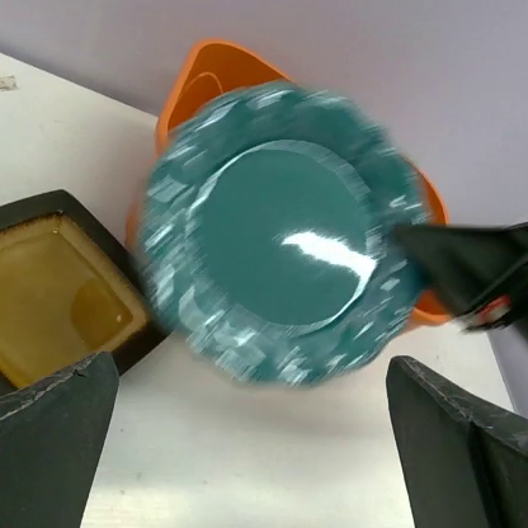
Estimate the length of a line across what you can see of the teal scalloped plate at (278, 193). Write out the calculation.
Actual span ≈ 20.0 cm
Edges: (172, 141), (397, 333)
Span in pixels = sqrt((397 - 172)^2 + (333 - 141)^2) = 296 px
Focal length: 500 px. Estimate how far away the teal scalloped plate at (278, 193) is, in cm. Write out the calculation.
Depth = focal length * actual span / span in pixels = 500 * 20.0 / 296 = 33.8 cm
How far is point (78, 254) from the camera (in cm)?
51.1
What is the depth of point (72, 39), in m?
0.600
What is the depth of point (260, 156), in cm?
34.5
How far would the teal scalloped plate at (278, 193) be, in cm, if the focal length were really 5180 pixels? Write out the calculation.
Depth = focal length * actual span / span in pixels = 5180 * 20.0 / 296 = 350.0 cm
